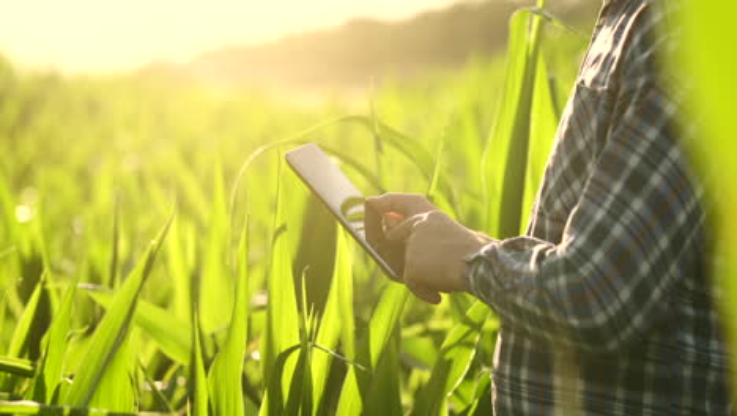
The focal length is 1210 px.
Of the spot at <638, 191> and the blurred green leaf at <112, 330>, the one with the larger depth is the blurred green leaf at <112, 330>.
The range from the camera to the tablet is 5.5 ft.
Of the spot at <644, 352> and the spot at <517, 107>, the shallower in depth is the spot at <644, 352>.
Measured point to point, the tablet at <347, 207> and the blurred green leaf at <112, 330> are 1.2 ft apart.
The depth of the spot at <551, 211> is 5.0 ft.
distance from the spot at <517, 107> to the spot at <644, 352> is roughly 2.4 ft
